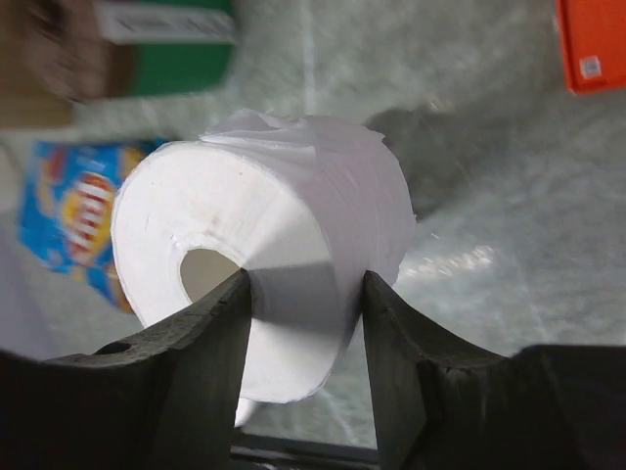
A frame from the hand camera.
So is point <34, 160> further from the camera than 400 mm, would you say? yes
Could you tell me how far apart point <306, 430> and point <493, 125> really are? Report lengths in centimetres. about 33.9 cm
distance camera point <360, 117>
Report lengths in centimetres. about 27.2 cm
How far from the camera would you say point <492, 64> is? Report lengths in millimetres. about 221 mm
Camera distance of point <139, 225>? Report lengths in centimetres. about 15.2 cm
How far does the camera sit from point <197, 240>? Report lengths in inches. about 5.7 in
